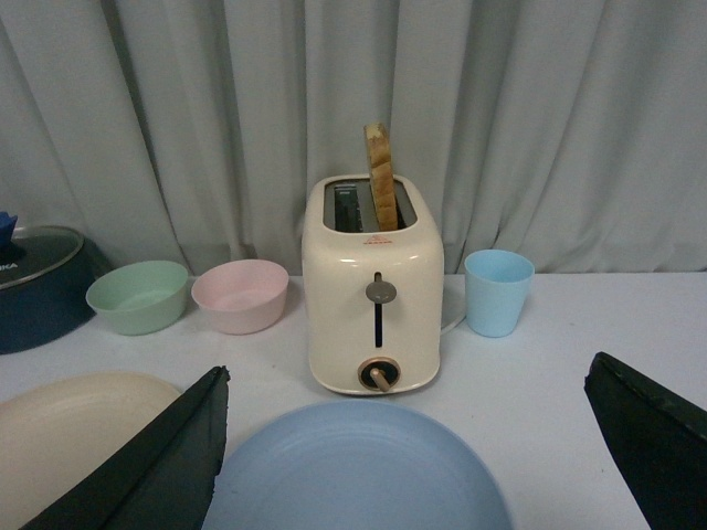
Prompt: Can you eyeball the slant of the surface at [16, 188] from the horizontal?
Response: 85°

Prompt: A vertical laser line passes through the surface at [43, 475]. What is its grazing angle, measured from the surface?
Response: 88°

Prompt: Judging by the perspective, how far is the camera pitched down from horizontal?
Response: 30°

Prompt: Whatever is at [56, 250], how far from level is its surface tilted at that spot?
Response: 2°

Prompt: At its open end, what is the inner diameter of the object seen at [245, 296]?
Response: 10.9cm

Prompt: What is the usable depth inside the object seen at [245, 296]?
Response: 4.2cm

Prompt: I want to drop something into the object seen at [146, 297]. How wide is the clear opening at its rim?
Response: 10.6cm

